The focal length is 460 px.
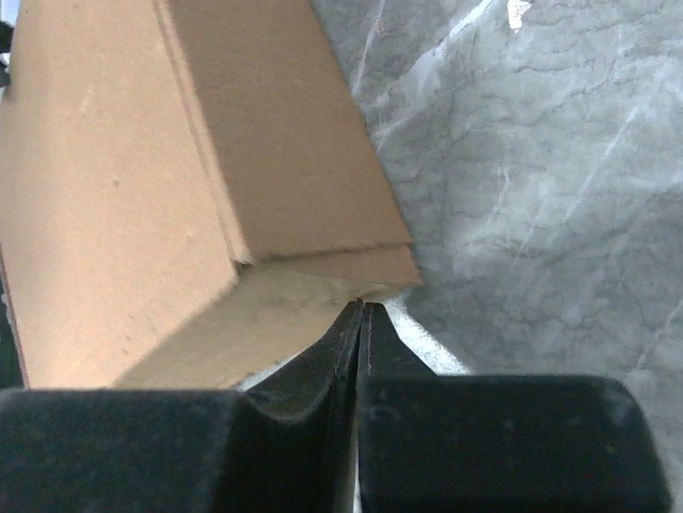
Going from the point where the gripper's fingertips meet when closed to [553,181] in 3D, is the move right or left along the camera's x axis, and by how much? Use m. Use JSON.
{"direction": "right", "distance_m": 0.047}

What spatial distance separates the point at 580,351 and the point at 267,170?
0.310 ft

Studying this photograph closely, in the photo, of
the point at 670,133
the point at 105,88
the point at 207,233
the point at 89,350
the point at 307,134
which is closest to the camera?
the point at 670,133

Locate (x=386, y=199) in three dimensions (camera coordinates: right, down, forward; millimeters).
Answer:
(15, -19, 150)

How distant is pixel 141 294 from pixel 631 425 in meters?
0.15

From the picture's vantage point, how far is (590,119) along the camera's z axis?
0.11m

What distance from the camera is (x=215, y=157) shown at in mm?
116

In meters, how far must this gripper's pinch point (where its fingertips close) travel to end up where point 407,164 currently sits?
0.05

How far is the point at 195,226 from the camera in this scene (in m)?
0.12

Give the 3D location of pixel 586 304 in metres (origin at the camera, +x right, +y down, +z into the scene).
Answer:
(0.062, 0.012, 0.112)

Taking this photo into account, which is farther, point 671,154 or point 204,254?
point 204,254

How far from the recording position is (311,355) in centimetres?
9.8

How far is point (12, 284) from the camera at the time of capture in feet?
0.99

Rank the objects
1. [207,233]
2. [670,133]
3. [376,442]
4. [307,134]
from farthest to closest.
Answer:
[307,134] → [207,233] → [670,133] → [376,442]

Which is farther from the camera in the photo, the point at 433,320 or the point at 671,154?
the point at 433,320

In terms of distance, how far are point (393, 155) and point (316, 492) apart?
0.11 metres

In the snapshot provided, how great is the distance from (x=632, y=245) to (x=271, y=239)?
0.283ft

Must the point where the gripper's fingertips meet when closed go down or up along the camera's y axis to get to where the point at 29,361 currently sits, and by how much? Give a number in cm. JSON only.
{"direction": "down", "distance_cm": 4.2}

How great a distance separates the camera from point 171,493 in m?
0.03

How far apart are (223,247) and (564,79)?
9.4 centimetres

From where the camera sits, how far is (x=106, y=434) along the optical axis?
0.108 ft

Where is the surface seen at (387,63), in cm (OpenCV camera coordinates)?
(1.5, -6.3, 15.1)

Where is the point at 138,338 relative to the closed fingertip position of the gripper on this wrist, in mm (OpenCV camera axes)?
(-74, 9, 8)

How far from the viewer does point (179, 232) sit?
0.428 ft

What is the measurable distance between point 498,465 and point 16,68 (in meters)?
0.31

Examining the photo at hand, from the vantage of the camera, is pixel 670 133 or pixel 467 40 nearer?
pixel 670 133

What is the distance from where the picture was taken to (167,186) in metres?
0.13
